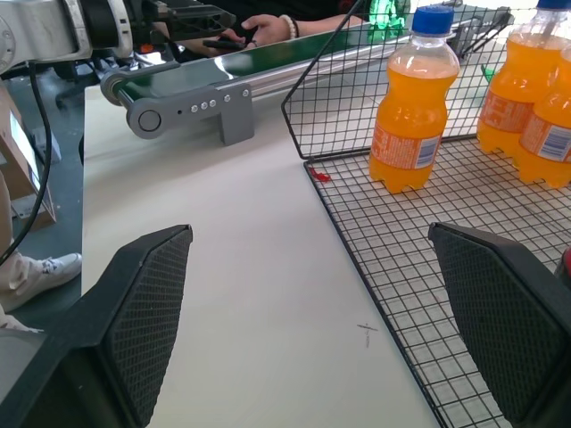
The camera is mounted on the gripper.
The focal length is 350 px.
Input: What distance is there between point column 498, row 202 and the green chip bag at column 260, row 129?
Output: not in the image
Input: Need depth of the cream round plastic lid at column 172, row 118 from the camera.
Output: not visible
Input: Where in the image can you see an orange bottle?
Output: column 410, row 111
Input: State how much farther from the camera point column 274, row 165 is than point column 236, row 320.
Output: 14.3cm
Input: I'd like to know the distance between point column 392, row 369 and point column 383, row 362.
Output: 0.6cm
